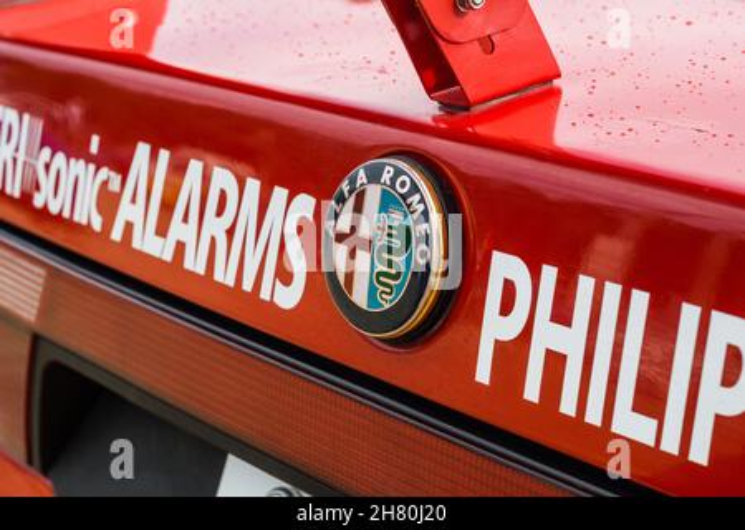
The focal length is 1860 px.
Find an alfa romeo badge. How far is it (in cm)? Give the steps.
Location: (388, 249)
Opposite edges: (386, 159), (388, 340)
Apparent span = √((388 − 386)² + (340 − 159)²) = 181 px
Actual span ≈ 7.4 cm
Depth = focal length × actual span ÷ apparent span = 1860 × 7.4 ÷ 181 = 76.0 cm
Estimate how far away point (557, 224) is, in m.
0.73
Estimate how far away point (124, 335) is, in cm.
91.7
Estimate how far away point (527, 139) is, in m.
0.75
